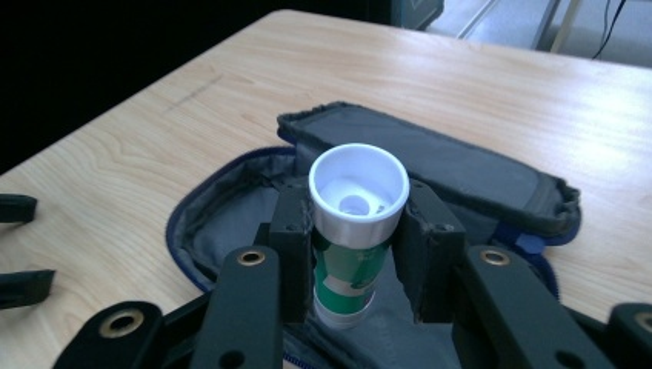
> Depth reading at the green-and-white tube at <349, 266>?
About 0.10 meters.
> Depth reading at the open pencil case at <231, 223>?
About 0.24 meters.
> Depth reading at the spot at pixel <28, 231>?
About 0.28 meters.
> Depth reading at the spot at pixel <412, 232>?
About 0.08 meters.
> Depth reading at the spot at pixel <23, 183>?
About 0.33 meters.
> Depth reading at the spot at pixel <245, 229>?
About 0.24 meters.
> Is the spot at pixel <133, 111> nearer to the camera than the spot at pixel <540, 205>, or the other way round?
Pretty sure it's the spot at pixel <540, 205>.
